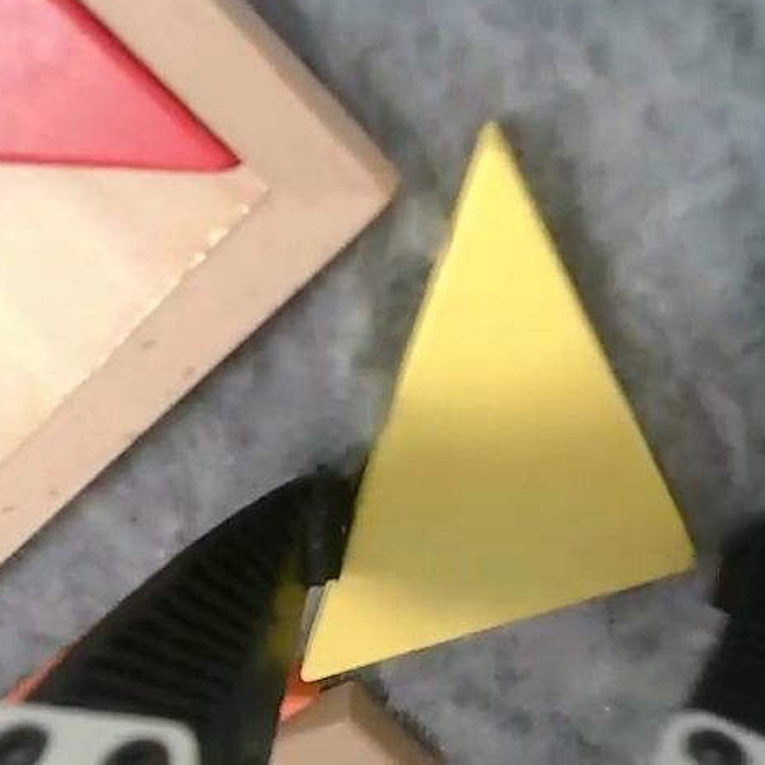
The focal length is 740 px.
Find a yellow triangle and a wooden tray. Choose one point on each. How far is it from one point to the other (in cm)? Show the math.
Yellow triangle: at (516, 501), depth: about 10.4 cm
Wooden tray: at (45, 306), depth: about 9.7 cm
Difference in the image plane: about 6.8 cm
Depth difference = 10.4 - 9.7 = 0.7 cm
Straight-line distance = sqrt(difference in the image plane^2 + depth difference^2) = sqrt(6.8^2 + 0.7^2) = 6.8 cm
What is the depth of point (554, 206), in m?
0.088
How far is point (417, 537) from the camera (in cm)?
10.9
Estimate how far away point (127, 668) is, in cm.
8.0
